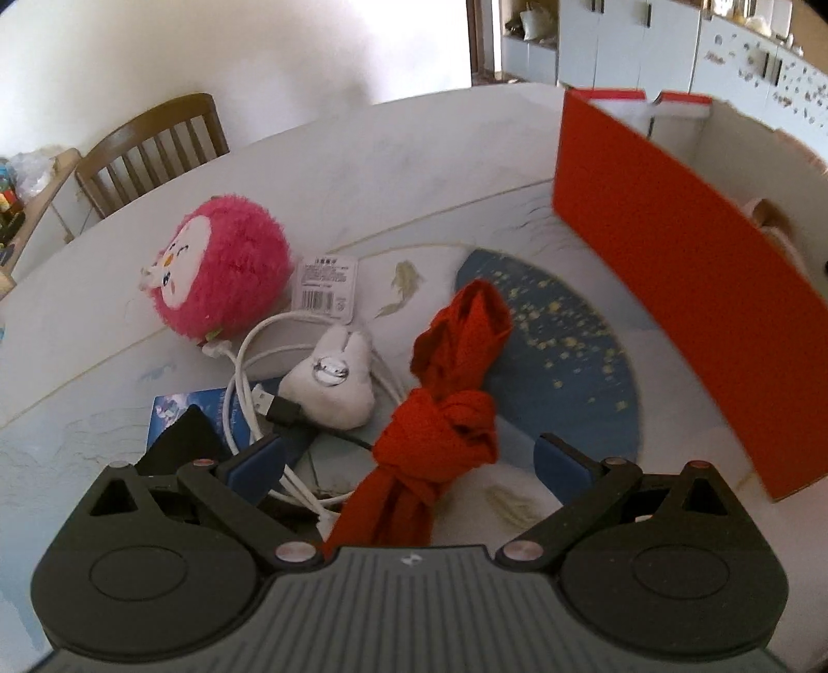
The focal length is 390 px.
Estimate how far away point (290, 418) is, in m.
0.188
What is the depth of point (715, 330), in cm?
16.4
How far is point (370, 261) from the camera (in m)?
0.280
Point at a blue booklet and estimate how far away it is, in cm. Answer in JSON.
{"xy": [209, 400], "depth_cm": 19.3}
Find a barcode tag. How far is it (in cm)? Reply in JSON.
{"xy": [325, 282], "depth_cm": 25.2}
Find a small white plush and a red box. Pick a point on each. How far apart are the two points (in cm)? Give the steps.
Small white plush: at (331, 381), depth ≈ 19.3 cm
Red box: at (673, 290), depth ≈ 19.1 cm
Difference in the image plane ≈ 20.4 cm
Depth difference = 19.3 - 19.1 = 0.2 cm
Total distance = sqrt(difference in the image plane^2 + depth difference^2) = sqrt(20.4^2 + 0.2^2) = 20.4 cm
